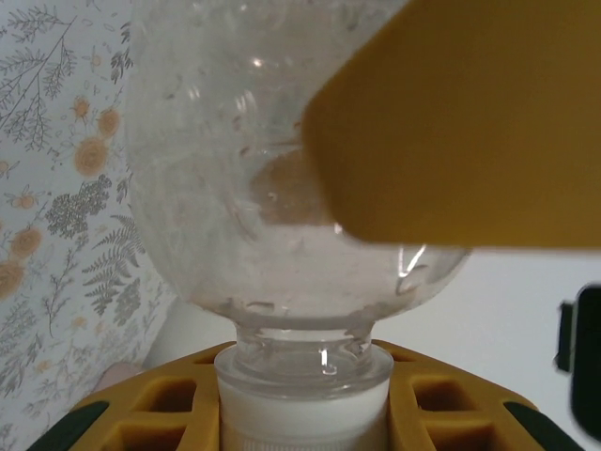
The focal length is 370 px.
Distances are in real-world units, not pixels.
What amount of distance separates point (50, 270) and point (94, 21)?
25.8 centimetres

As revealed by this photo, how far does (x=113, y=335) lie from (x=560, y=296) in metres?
0.74

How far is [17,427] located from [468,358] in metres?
0.65

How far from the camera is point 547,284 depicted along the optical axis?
0.66 meters

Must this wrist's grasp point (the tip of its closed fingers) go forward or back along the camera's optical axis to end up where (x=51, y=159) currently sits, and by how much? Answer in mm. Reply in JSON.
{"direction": "forward", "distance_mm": 261}

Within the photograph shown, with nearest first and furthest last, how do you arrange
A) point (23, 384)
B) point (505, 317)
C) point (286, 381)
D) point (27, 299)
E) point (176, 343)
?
point (286, 381)
point (27, 299)
point (23, 384)
point (505, 317)
point (176, 343)

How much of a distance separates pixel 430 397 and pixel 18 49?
38.3 centimetres

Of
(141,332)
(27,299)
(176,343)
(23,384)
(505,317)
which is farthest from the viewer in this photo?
(176,343)

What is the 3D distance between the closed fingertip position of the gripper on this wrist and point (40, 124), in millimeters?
360

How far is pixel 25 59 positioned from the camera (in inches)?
11.95

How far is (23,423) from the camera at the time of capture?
17.09 inches

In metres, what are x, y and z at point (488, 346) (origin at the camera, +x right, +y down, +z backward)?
(0.323, 0.210, -0.634)

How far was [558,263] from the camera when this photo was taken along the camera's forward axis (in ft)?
2.19

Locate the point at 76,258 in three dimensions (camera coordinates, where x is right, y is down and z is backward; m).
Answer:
(-0.260, 0.039, -0.424)

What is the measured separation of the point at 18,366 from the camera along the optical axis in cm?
40.0

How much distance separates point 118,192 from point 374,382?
0.46 meters

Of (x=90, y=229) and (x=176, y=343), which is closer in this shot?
(x=90, y=229)

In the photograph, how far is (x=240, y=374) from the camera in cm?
6.8

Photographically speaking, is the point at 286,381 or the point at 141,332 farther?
the point at 141,332

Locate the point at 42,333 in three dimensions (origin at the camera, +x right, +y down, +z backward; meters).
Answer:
(-0.293, 0.123, -0.415)

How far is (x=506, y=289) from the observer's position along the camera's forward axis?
0.66 m

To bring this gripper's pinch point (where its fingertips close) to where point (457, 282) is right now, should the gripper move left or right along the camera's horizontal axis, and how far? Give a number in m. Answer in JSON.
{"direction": "right", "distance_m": 0.285}

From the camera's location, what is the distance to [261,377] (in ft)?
0.22

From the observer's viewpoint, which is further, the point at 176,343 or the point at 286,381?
the point at 176,343

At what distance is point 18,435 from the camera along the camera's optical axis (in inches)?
17.09

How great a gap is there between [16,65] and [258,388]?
0.36 metres

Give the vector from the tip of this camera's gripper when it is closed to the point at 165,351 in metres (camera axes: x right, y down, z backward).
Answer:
(-0.254, 0.203, -0.594)
